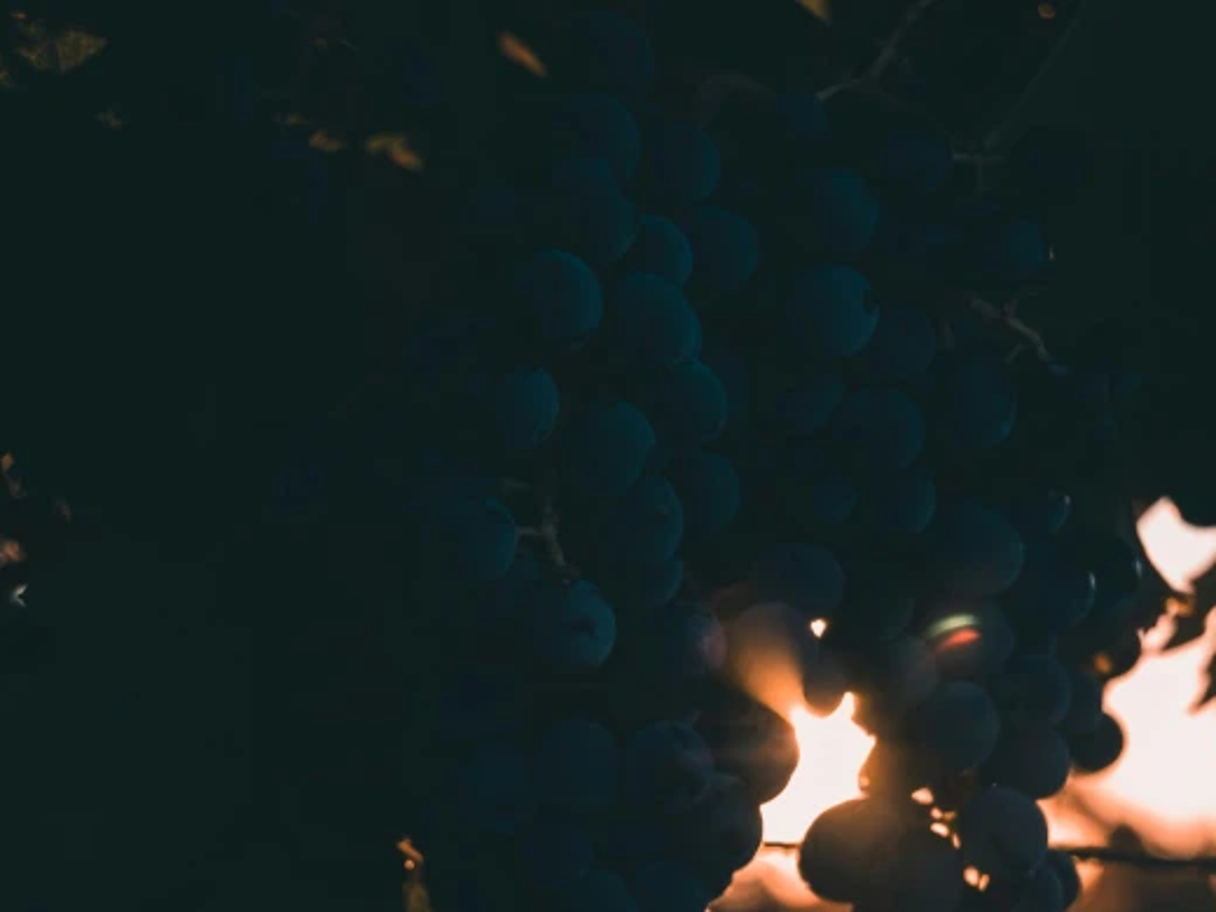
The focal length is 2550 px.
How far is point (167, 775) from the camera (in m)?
0.35
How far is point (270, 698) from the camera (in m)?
0.36
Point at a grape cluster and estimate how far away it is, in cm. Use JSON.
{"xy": [913, 510], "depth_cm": 39.9}
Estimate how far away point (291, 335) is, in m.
0.36
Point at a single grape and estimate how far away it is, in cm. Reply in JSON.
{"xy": [751, 744], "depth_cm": 39.2}
